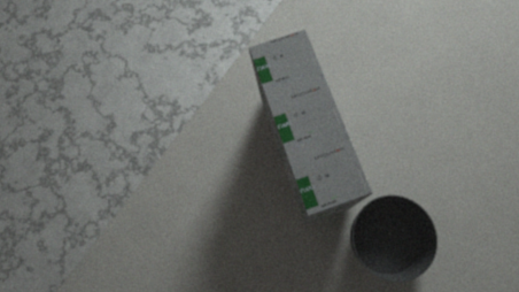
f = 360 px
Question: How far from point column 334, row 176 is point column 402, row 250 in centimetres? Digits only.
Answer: 20.1

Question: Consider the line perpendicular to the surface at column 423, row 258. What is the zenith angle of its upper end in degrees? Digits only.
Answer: 85

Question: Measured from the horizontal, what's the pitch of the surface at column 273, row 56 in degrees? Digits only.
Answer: 0

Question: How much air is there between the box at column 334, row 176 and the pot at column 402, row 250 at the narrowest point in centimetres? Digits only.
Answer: 0.9

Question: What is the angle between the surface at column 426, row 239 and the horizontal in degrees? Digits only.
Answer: 85

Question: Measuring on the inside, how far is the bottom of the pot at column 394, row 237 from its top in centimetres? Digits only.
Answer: 4.8

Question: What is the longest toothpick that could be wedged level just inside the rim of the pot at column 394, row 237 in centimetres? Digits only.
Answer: 10.3

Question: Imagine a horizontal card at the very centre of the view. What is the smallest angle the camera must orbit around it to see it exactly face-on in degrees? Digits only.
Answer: 16

